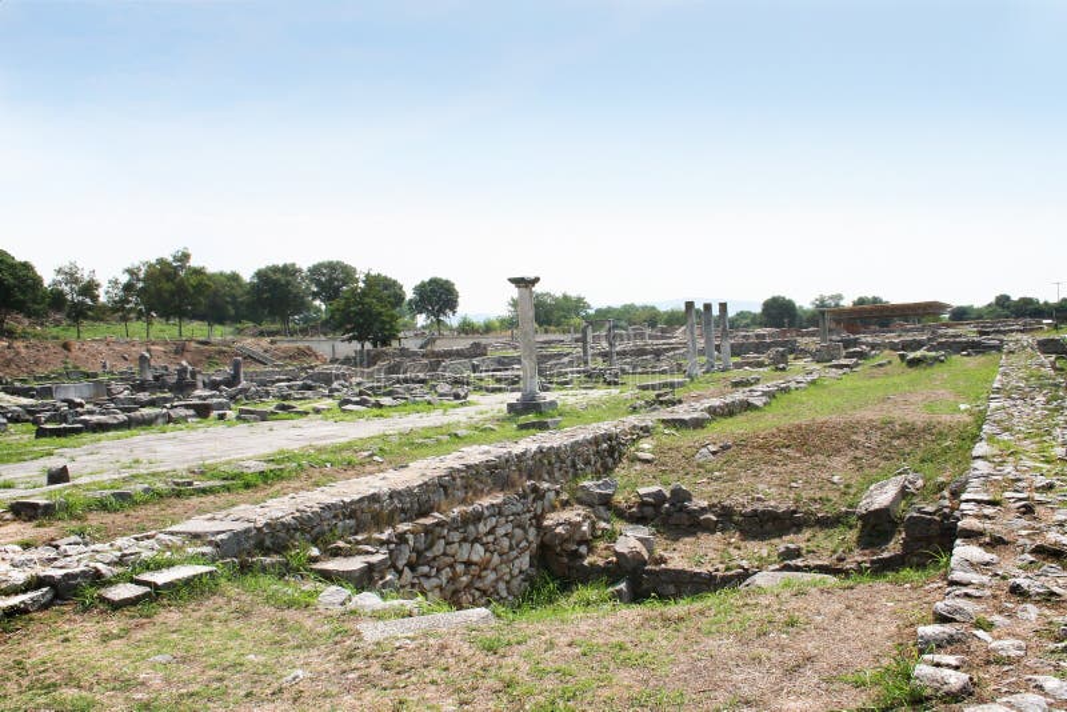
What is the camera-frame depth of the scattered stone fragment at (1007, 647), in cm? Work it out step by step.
Opposite edges: (988, 646), (1026, 649)
Physical size across the view ≈ 20.8 cm
Size in the image = √((1026 - 988)² + (649 - 646)²) = 38 px
Focal length ≈ 720 px
Depth = focal length · physical size / size in the image = 720 · 20.8 / 38 = 394.1 cm
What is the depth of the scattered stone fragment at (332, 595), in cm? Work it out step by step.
Opposite edges: (317, 596), (351, 596)
Physical size across the view ≈ 30.3 cm
Size in the image = 351 - 317 = 34 px
Depth = focal length · physical size / size in the image = 720 · 30.3 / 34 = 641.6 cm
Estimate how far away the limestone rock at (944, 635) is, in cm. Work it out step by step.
Opposite edges: (916, 639), (965, 631)
Physical size across the view ≈ 28.8 cm
Size in the image = √((965 - 916)² + (639 - 631)²) = 50 px
Depth = focal length · physical size / size in the image = 720 · 28.8 / 50 = 414.7 cm
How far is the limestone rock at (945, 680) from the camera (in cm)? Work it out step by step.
Opposite edges: (912, 676), (972, 688)
Physical size across the view ≈ 30.2 cm
Size in the image = √((972 - 912)² + (688 - 676)²) = 61 px
Depth = focal length · physical size / size in the image = 720 · 30.2 / 61 = 356.5 cm
